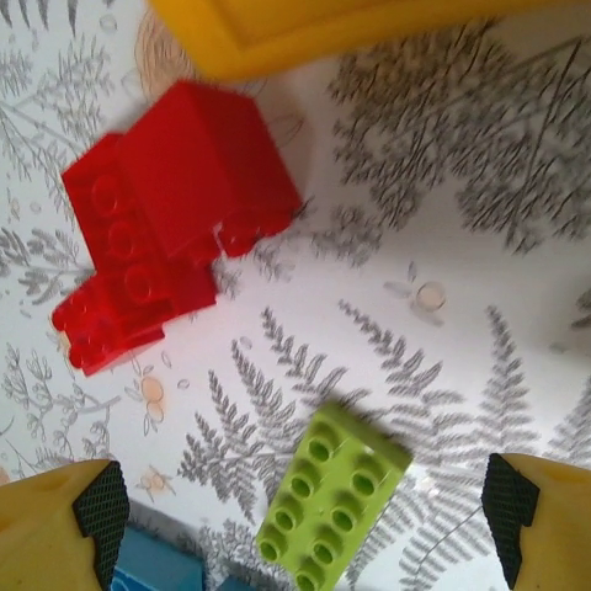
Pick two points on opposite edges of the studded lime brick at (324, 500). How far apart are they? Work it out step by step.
Physical span ≈ 3.0 cm
Opposite edges: (285, 476), (369, 529)
Apparent span = √((369 - 285)² + (529 - 476)²) = 99 px
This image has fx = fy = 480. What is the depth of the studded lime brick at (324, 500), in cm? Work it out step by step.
Distance from the camera = focal length · physical span / apparent span = 480 · 3.0 / 99 = 14.5 cm
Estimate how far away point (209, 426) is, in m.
0.187
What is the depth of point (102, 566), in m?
0.084
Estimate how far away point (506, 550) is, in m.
0.085
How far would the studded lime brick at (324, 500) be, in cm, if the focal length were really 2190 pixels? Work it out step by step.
Distance from the camera = focal length · physical span / apparent span = 2190 · 3.0 / 99 = 66.4 cm
